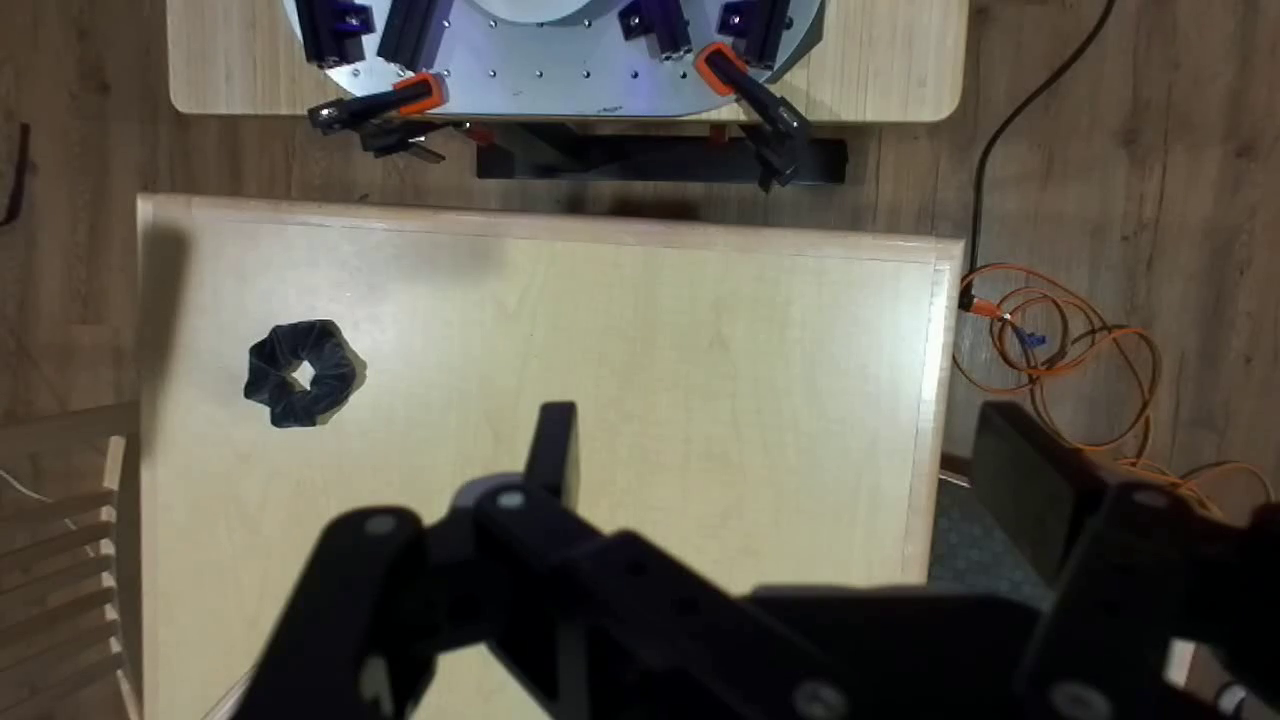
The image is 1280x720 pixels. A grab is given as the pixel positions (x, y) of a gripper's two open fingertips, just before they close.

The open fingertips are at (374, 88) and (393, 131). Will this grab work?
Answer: Yes

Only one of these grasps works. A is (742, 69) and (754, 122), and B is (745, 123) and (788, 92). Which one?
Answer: B

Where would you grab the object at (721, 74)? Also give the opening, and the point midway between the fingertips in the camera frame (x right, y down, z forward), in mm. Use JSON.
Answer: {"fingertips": [[735, 117], [768, 80]], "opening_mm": 38, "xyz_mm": [85, -209, 581]}

